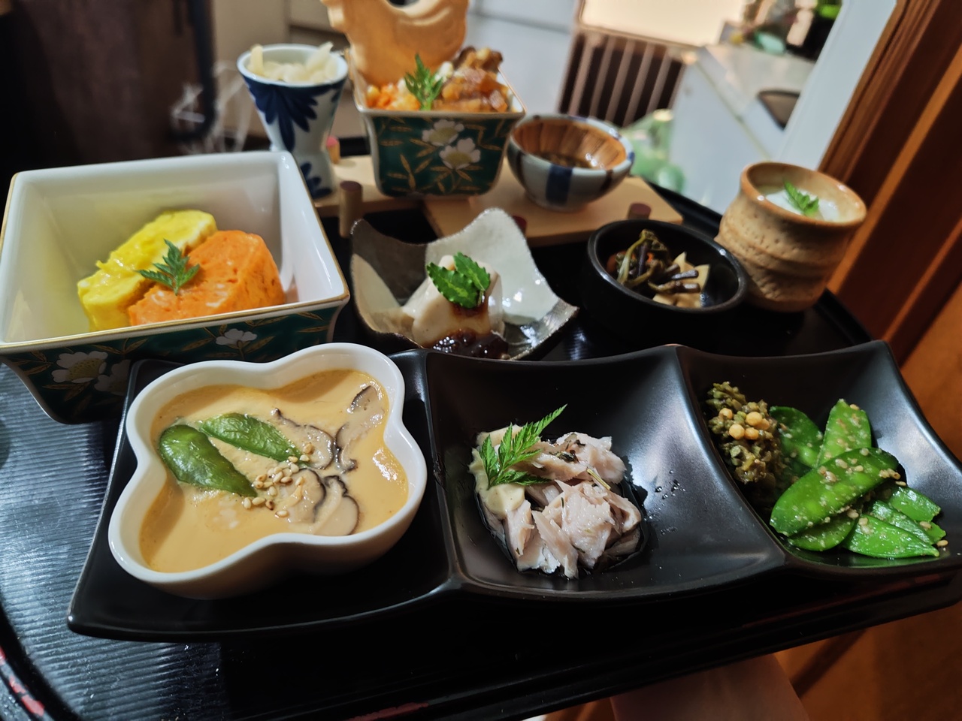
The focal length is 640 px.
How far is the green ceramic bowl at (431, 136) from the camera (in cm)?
37.3
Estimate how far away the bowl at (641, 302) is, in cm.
32.9
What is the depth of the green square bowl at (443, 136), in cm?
37.3
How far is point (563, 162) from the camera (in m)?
0.358
